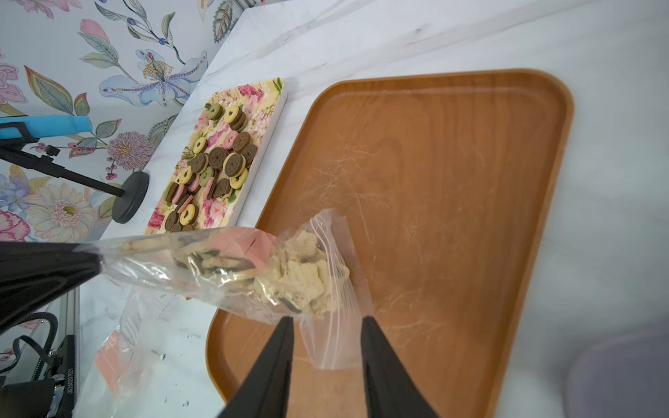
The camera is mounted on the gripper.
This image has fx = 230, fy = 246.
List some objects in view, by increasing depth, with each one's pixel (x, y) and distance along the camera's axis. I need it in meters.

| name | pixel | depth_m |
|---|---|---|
| brown wooden tray | [443, 185] | 0.174 |
| floral rectangular tray | [262, 102] | 0.359 |

